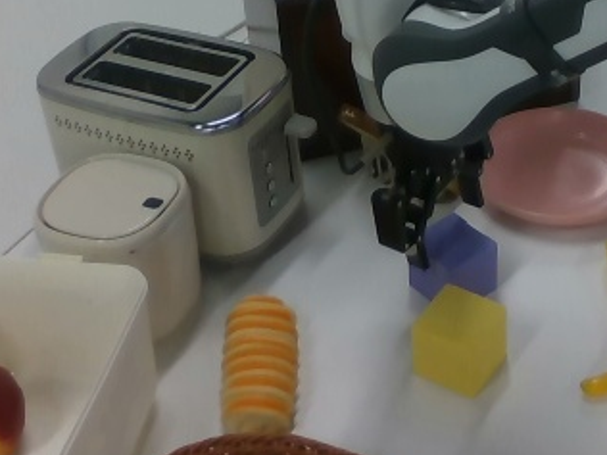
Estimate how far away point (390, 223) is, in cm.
101.9
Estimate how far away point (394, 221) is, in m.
1.014
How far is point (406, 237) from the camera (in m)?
1.030
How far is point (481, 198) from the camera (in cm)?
111.6
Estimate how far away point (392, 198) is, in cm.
100.8
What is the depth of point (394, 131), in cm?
100.4
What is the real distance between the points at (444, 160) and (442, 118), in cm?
19.8
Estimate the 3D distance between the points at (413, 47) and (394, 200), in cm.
23.5
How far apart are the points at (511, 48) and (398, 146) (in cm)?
25.4
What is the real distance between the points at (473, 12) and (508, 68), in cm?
6.7
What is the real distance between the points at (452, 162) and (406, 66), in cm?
25.5
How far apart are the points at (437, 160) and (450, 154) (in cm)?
1.3
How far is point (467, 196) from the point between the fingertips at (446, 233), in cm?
4.4
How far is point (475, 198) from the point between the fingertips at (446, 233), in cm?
4.5
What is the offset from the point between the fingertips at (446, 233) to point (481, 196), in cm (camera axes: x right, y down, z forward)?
3.4, -3.3, 1.0
